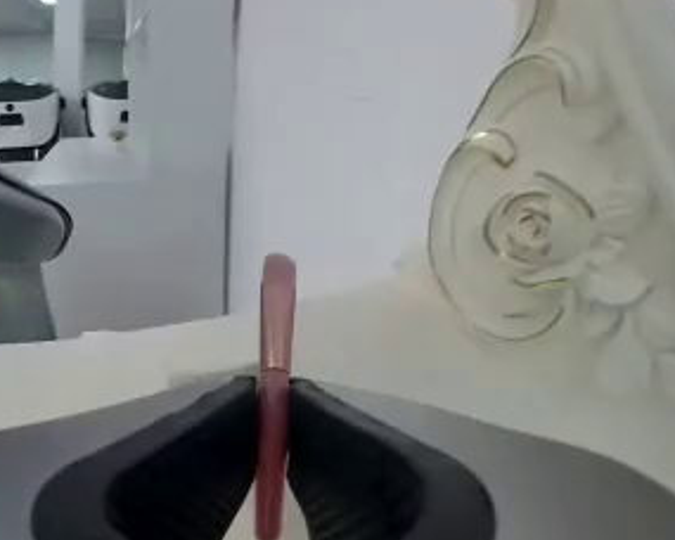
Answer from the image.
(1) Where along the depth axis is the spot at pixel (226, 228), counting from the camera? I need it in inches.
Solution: 43.2 inches.
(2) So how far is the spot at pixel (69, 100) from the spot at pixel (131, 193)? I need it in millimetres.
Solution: 1894 millimetres.
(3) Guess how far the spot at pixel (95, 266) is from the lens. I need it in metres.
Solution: 0.943 metres.
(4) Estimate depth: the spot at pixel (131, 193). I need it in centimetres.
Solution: 90.4 centimetres.
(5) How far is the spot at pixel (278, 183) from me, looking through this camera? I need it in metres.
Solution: 0.710 metres.
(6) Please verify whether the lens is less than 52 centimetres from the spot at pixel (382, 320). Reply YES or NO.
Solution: YES.
